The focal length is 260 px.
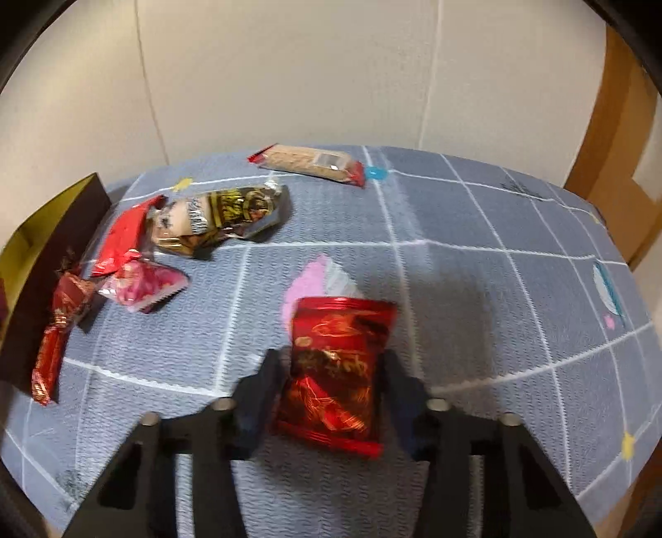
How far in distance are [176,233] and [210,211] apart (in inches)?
1.09

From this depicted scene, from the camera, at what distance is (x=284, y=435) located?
0.101 metres

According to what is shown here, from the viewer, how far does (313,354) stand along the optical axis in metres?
0.107

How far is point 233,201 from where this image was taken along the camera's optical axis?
162 millimetres

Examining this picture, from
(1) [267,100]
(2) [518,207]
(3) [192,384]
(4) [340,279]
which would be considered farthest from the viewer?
(1) [267,100]

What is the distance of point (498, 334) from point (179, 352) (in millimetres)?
191

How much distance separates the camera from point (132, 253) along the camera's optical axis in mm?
152

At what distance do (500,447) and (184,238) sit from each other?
0.626ft

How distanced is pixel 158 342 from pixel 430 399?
0.482 feet

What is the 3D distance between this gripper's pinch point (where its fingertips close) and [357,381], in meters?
0.032

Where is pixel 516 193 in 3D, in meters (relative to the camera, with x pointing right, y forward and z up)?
(0.234, 0.237, 0.116)

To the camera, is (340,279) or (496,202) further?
(496,202)

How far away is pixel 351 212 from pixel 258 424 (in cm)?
16.7

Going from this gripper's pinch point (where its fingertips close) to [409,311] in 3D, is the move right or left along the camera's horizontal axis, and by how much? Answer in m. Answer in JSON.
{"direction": "right", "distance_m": 0.045}

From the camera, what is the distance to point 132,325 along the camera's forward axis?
0.430ft

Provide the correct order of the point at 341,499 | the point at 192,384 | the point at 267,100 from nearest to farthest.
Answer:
the point at 341,499 → the point at 192,384 → the point at 267,100

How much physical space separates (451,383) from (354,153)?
252 mm

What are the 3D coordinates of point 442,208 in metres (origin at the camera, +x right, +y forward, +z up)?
(0.101, 0.203, 0.069)

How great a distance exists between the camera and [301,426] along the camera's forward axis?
0.095 m

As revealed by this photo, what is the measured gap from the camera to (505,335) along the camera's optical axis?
0.426 ft

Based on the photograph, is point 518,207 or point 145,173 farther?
point 145,173

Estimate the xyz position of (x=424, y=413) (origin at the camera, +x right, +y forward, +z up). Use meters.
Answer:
(0.030, 0.070, -0.041)

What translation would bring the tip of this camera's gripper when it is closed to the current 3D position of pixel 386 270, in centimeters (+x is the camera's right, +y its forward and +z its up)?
(3.5, 3.1, 4.7)

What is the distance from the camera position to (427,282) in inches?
6.08

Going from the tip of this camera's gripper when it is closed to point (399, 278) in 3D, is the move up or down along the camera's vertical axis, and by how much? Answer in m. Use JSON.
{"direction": "up", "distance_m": 0.041}

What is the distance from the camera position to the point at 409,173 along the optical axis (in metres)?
0.238

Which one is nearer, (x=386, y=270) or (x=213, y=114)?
(x=386, y=270)
